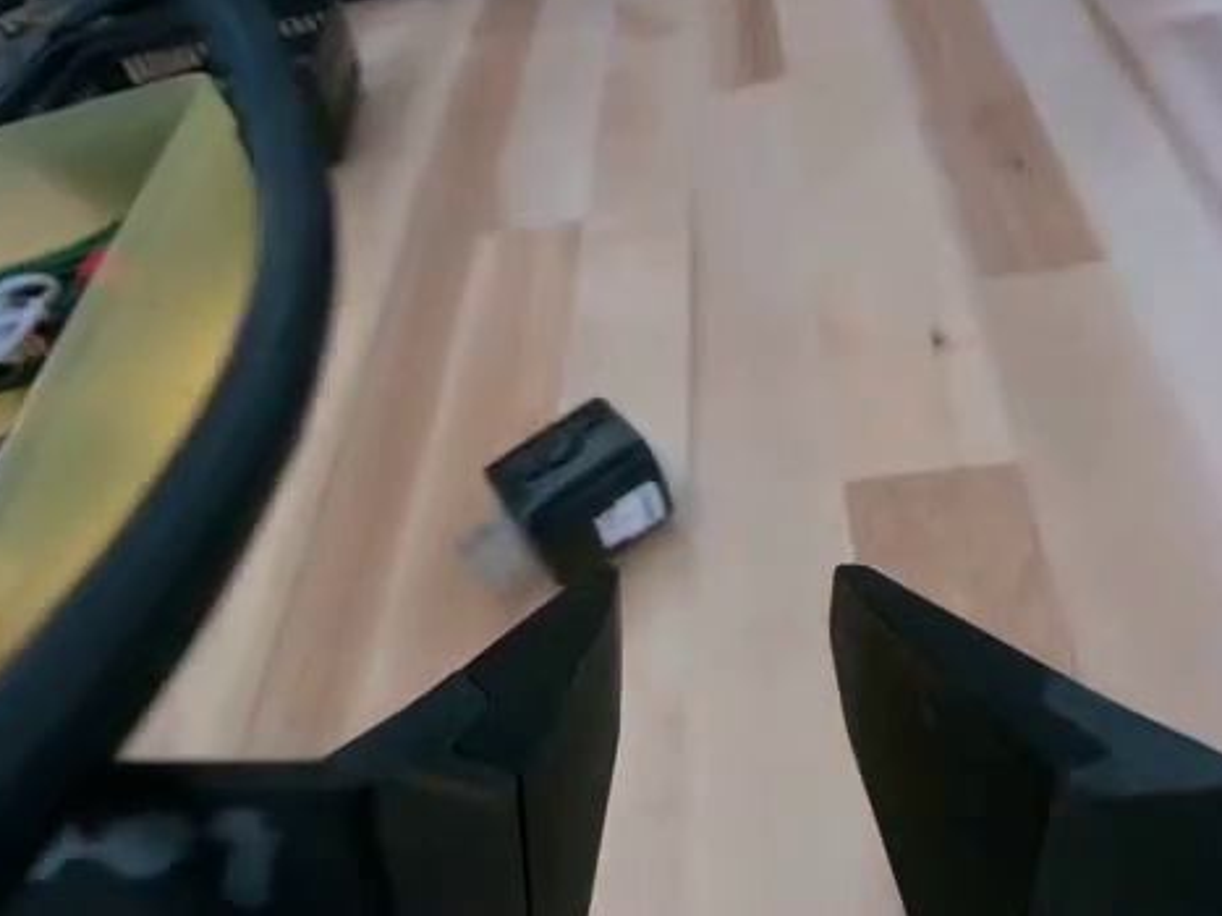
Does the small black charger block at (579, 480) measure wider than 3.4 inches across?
no
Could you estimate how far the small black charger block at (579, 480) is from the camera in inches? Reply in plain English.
The small black charger block at (579, 480) appears at a camera distance of 8.4 inches.
